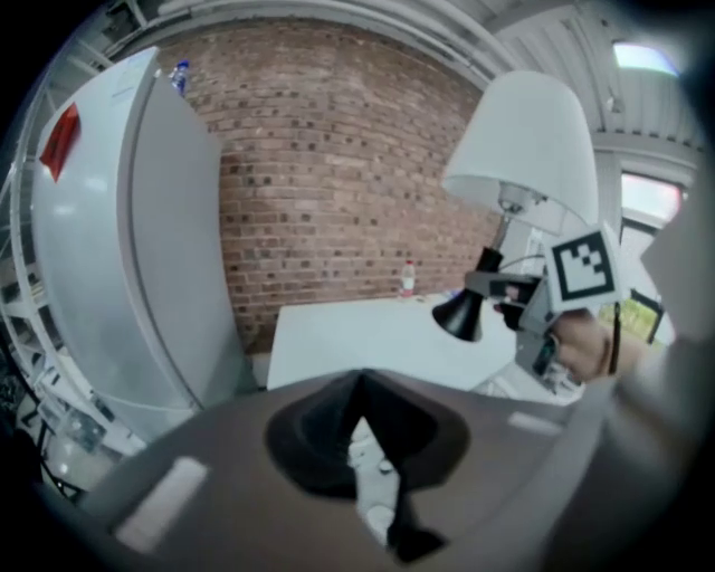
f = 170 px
Looking through the camera, the surface at (235, 392) is about 59 centimeters away.
Of the surface at (400, 330) and the surface at (253, 341), the one in front from the camera's view is the surface at (400, 330).
The depth of the surface at (329, 280) is 91 centimeters.
The depth of the surface at (219, 209) is 61 centimeters.
Between the surface at (371, 284) and the surface at (236, 235), the one lying at greater depth is the surface at (371, 284).
The actual distance between the surface at (400, 330) and the surface at (235, 392) is close to 79 centimeters.
The 3D distance between the surface at (371, 284) and the surface at (329, 280) comes to 26 centimeters.
